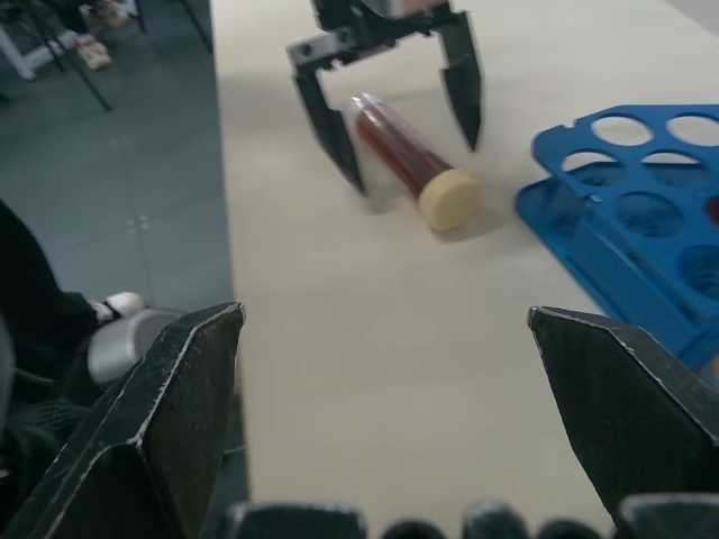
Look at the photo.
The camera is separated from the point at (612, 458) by 7.2 centimeters.
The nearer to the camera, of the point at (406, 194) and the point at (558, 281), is the point at (558, 281).
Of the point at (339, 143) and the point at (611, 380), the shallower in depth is the point at (611, 380).
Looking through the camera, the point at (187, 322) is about 7.8 centimeters away.
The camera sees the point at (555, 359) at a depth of 9.0 centimeters.
